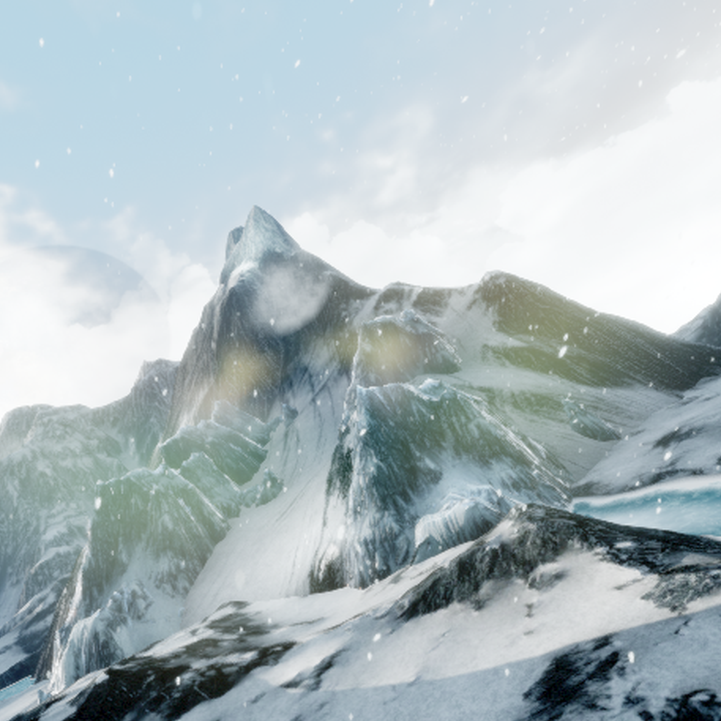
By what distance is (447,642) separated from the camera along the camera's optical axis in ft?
25.2

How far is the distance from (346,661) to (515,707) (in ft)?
12.4

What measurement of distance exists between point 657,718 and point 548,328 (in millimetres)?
25190

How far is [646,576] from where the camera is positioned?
263 inches

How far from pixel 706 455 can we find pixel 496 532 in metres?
6.57

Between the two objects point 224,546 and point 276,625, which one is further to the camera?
point 224,546

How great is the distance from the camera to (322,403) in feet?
109

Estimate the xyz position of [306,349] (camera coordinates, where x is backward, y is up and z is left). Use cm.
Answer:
(-4024, 76, 449)

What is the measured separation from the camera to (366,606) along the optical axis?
1118 cm

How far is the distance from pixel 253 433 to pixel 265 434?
94 centimetres

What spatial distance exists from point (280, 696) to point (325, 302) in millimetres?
36485

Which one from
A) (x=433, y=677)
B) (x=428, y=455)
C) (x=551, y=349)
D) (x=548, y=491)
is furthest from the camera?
(x=551, y=349)

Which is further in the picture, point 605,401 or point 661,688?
point 605,401

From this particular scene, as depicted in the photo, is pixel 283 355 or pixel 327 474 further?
pixel 283 355

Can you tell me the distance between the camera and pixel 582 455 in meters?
18.8

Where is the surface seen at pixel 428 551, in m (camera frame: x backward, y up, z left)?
(-12.43, -4.71, -1.59)

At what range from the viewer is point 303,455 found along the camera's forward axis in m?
28.1

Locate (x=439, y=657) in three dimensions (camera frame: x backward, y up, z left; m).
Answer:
(-7.39, -4.35, -1.11)

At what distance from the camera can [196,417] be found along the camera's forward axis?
124 feet

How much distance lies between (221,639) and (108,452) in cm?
6349

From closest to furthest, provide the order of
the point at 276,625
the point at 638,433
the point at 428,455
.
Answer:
1. the point at 276,625
2. the point at 428,455
3. the point at 638,433

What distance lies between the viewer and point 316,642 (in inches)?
383

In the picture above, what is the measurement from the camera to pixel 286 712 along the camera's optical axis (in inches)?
296
